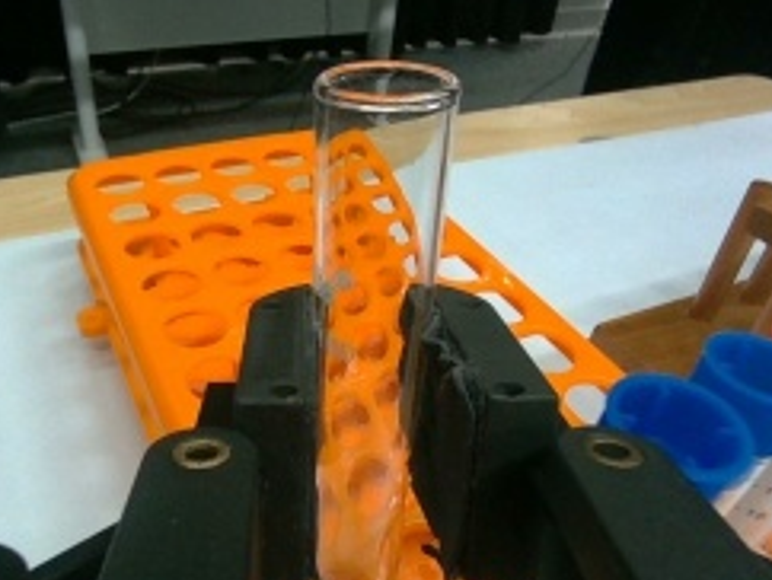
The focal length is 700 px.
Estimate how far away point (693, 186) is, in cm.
38.9
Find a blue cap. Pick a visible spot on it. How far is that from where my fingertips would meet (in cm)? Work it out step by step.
Where the fingertips would meet: pixel (358, 369), depth ~ 11.4 cm
Blue cap: pixel (668, 409), depth ~ 8.3 cm
Forward = object depth - fingertip depth = 8.3 - 11.4 = -3.1 cm
Right of the fingertips ~ 3.5 cm
Down from the fingertips ~ 0.3 cm
Total distance = sqrt(forward**2 + right**2 + down**2) = sqrt((-3.1)**2 + 3.5**2 + 0.3**2) = 4.7 cm
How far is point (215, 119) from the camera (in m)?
1.878
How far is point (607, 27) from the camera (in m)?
1.398
